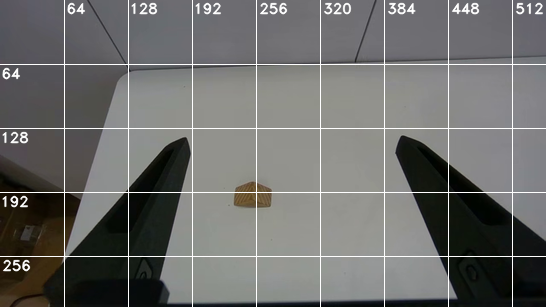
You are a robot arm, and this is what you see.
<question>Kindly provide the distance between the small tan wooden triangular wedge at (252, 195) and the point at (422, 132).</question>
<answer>27.7 centimeters</answer>
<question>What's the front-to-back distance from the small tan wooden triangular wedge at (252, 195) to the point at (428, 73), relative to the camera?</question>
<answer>14.0 centimeters</answer>
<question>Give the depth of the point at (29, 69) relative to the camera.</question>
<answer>46.4 centimeters</answer>
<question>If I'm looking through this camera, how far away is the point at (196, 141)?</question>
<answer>40.1 centimeters</answer>
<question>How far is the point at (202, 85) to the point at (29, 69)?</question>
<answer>30.0 centimeters</answer>
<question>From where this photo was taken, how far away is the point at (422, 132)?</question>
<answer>41.9 centimeters</answer>
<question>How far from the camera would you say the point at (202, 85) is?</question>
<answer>45.4 centimeters</answer>
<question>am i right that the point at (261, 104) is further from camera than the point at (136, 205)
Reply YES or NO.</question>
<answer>YES</answer>
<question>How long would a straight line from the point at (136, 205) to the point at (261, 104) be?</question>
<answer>36.8 centimeters</answer>
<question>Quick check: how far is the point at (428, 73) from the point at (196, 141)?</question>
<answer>41.1 centimeters</answer>
